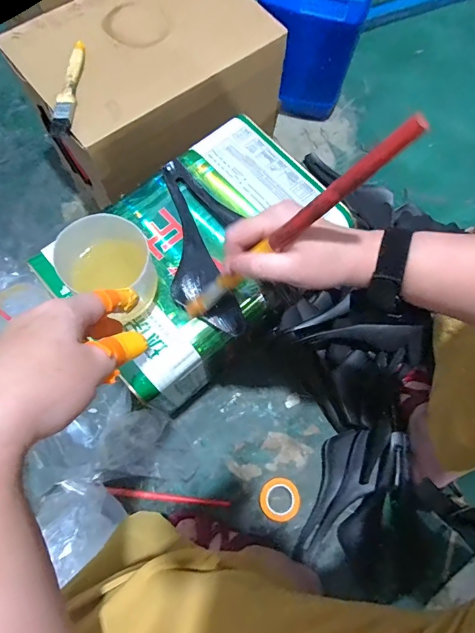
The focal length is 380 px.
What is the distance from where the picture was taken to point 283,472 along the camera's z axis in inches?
23.95

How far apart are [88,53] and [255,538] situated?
0.73 metres

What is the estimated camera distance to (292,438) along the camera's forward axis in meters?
0.62

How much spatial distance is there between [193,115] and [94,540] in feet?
2.02

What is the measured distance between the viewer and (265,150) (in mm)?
507

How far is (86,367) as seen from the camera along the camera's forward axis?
8.20 inches

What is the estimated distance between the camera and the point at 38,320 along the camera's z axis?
0.20 m

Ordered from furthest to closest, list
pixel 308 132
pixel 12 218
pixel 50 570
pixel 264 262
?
pixel 308 132, pixel 12 218, pixel 264 262, pixel 50 570

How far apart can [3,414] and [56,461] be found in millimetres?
458

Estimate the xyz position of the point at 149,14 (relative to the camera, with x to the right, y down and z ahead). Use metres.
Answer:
(-0.129, -0.441, 0.561)

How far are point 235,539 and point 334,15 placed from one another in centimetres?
83.1

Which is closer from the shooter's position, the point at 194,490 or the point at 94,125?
the point at 94,125

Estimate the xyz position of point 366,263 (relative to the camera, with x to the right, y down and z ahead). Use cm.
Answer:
(10.0, -4.1, 29.6)

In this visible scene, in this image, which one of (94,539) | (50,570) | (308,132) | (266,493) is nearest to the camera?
(50,570)

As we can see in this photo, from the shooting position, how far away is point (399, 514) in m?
0.60

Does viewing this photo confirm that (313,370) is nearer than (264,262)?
No

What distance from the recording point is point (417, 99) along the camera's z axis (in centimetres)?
85.4

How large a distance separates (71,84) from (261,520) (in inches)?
26.61

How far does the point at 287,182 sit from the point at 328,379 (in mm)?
313

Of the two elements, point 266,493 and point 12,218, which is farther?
point 12,218

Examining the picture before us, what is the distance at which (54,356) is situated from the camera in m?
0.20

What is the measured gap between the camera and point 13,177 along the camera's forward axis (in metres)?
0.75

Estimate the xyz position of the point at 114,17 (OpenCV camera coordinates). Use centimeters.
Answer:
(-17.9, -43.4, 55.7)
